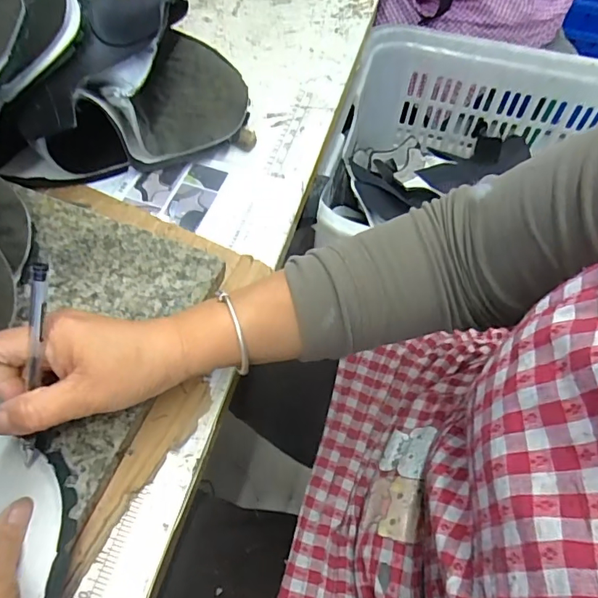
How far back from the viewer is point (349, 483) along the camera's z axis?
1.429 feet

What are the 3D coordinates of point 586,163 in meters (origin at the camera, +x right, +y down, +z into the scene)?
(0.152, -0.072, 0.269)

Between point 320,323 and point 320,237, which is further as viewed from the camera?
point 320,237

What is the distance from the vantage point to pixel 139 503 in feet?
1.090

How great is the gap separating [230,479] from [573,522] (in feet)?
3.074

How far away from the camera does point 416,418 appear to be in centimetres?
44.1

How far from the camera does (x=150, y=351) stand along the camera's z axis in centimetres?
30.3

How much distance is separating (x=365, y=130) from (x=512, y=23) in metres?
0.352

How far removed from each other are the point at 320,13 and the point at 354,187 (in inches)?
10.24

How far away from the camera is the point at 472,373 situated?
45.7cm

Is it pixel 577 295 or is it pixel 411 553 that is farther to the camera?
pixel 411 553

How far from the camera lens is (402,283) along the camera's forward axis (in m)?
0.348

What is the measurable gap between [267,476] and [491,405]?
2.938 feet

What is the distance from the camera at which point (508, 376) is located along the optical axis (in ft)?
0.796

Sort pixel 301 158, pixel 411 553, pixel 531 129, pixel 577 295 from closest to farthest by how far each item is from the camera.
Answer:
pixel 577 295
pixel 411 553
pixel 301 158
pixel 531 129

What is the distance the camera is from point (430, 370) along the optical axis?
487 millimetres

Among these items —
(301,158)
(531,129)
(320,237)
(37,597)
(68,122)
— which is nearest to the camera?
(37,597)

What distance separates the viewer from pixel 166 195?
1.611 ft

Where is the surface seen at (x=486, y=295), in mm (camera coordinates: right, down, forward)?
(129, -2, 348)

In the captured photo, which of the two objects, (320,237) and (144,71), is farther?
(320,237)

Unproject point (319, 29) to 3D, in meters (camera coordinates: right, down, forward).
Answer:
(0.027, -0.383, 0.695)

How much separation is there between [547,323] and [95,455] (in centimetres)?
28.2

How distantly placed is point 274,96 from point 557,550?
54.9 cm
